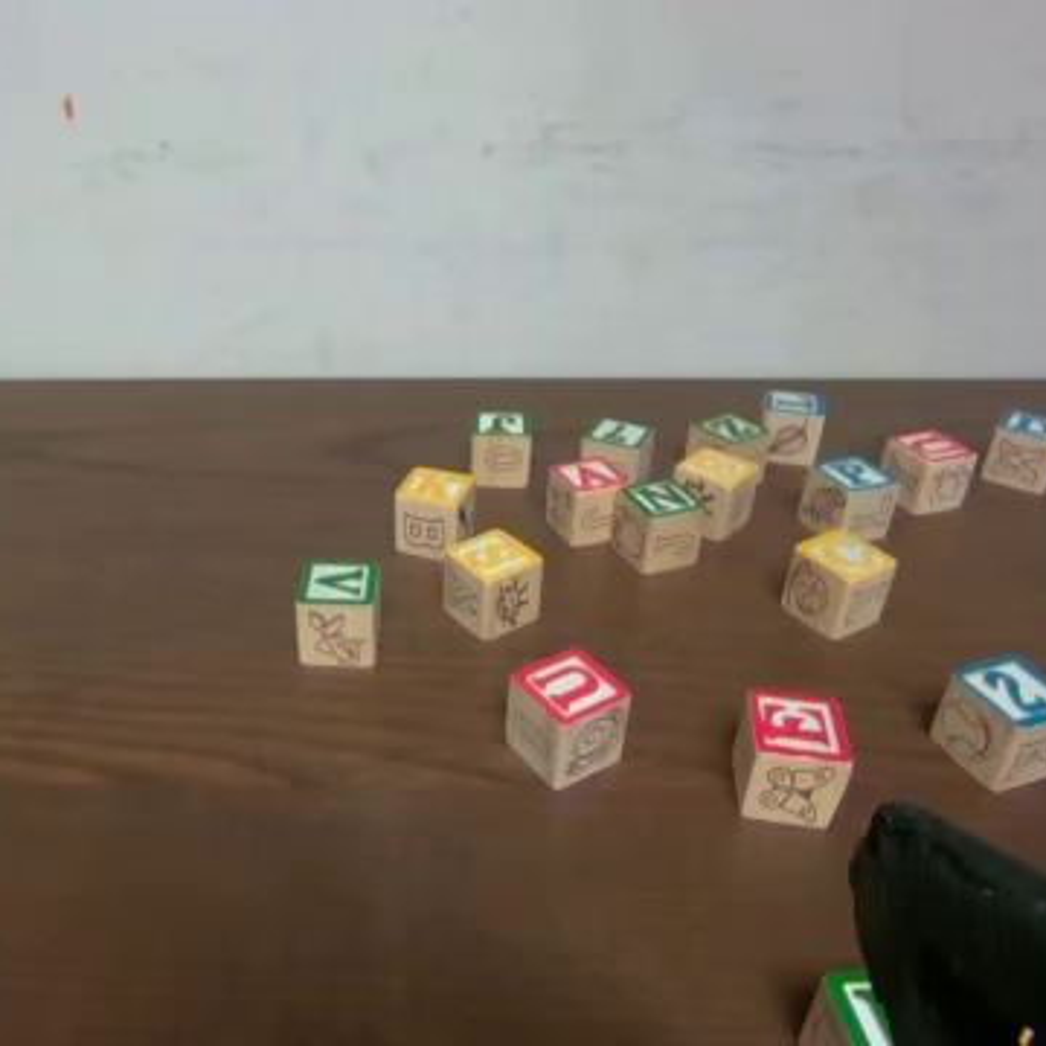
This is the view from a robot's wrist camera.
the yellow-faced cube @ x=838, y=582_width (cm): 4.1
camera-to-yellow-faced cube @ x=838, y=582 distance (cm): 37.2
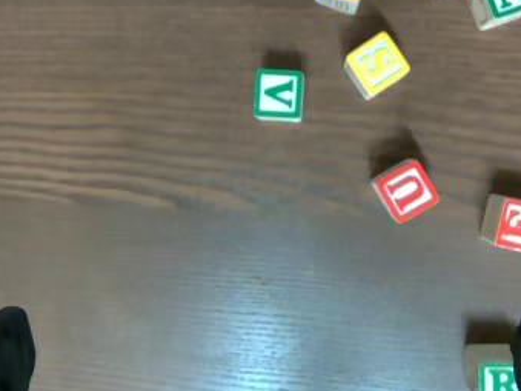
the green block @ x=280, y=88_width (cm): 3.0
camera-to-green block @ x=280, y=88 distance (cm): 31.7
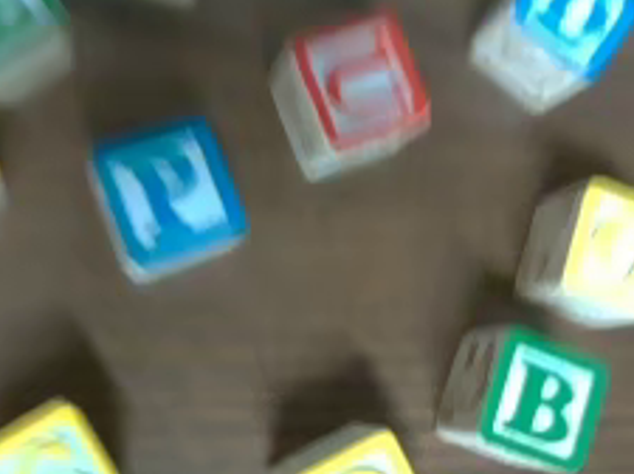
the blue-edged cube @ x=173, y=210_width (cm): 3.2
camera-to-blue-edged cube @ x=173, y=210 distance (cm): 22.4
